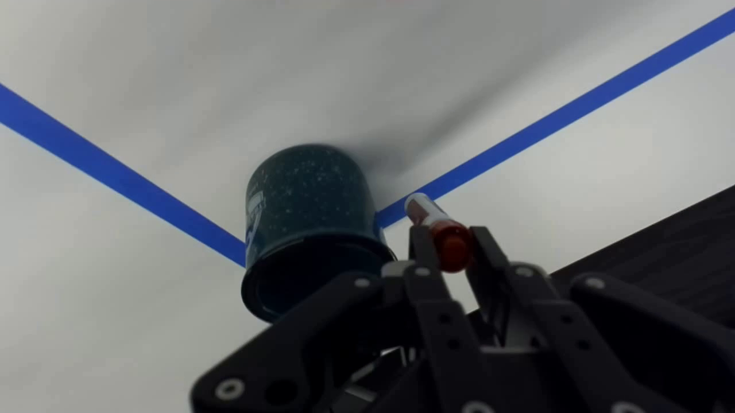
At what distance from the camera does the white table at 171,63 appear?
About 250 mm
How far do you reckon the dark green speckled cup at 313,191 is from the white table at 171,63?
About 112 mm
What's the camera's distance to the dark green speckled cup at 313,191?
About 263 mm
Does the camera see the spot at 457,374 from a shorter distance than the spot at 583,159?
Yes
